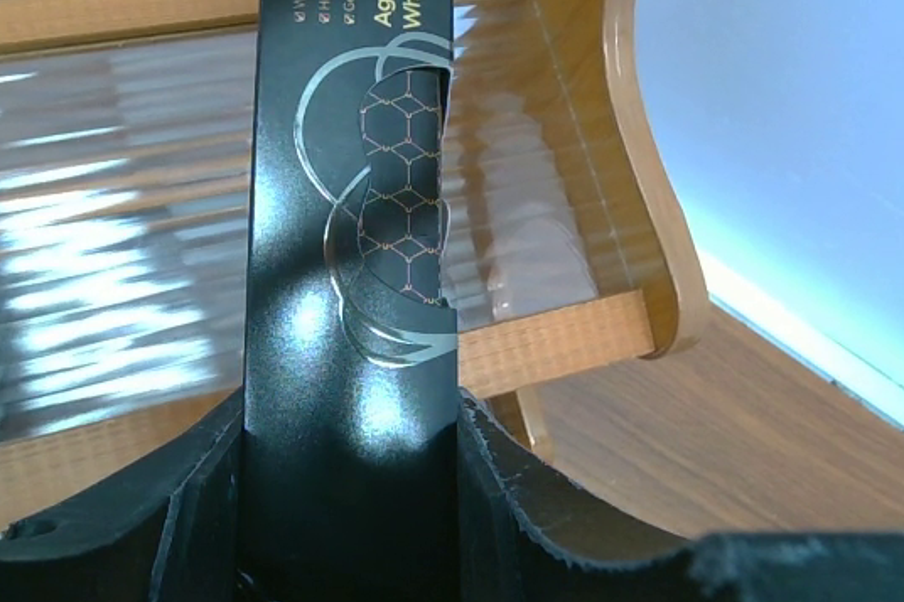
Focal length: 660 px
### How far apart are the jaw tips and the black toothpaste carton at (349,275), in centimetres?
3.7 centimetres from the fingertips.

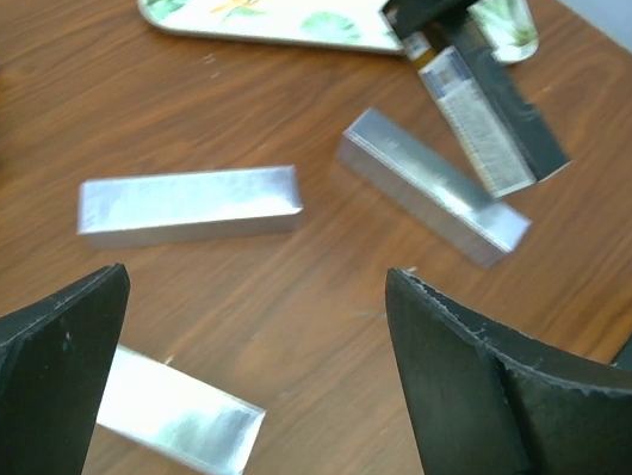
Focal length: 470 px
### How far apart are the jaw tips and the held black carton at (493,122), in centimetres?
26.9 centimetres from the fingertips.

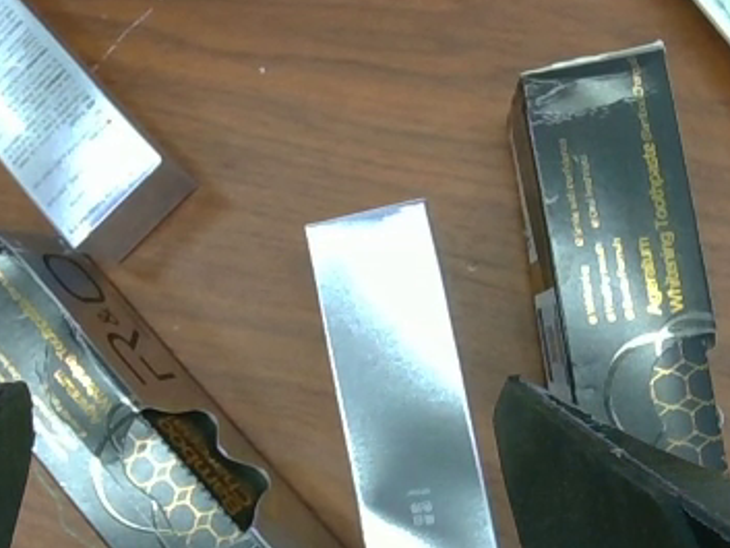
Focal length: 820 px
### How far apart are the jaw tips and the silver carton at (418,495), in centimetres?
10.4 centimetres from the fingertips.

